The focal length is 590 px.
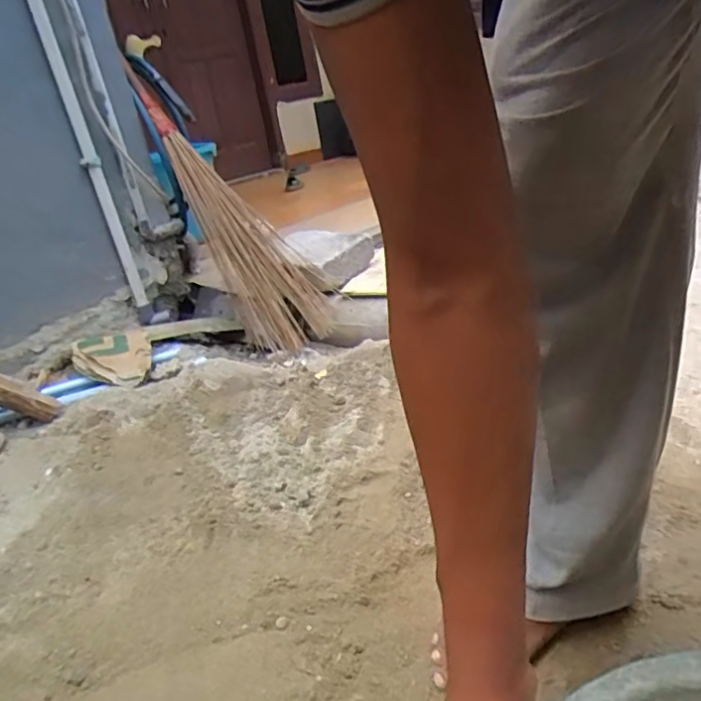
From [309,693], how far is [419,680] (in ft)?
0.375

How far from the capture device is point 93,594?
0.739m

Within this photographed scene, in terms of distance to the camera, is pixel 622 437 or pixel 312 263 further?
pixel 312 263

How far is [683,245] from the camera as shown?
48.3 centimetres

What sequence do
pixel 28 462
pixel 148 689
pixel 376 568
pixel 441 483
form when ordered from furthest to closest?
pixel 28 462 → pixel 376 568 → pixel 148 689 → pixel 441 483

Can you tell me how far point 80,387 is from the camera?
3.703 ft

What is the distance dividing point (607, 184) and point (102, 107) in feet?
3.765

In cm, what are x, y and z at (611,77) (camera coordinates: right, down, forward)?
(17.3, -18.1, 39.3)

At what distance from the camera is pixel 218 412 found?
109.3 centimetres

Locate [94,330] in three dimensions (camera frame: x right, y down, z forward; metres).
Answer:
(-0.565, -0.045, 1.305)

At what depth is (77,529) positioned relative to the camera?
84.5 cm

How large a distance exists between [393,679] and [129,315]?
0.999 m

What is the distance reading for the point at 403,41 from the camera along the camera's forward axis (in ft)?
0.822

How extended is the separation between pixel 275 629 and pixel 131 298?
911 millimetres

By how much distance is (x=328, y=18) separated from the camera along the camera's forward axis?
0.850 ft

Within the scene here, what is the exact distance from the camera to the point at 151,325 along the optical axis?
1322 millimetres

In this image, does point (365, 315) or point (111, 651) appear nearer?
point (111, 651)

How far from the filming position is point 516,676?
0.375 meters

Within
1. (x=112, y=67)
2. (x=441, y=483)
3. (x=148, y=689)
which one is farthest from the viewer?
(x=112, y=67)

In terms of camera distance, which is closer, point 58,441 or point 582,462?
point 582,462

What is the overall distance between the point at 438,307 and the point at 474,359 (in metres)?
0.038

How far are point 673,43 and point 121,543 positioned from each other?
2.706 ft

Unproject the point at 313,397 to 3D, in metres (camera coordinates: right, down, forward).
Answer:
(-0.070, 0.089, 1.112)
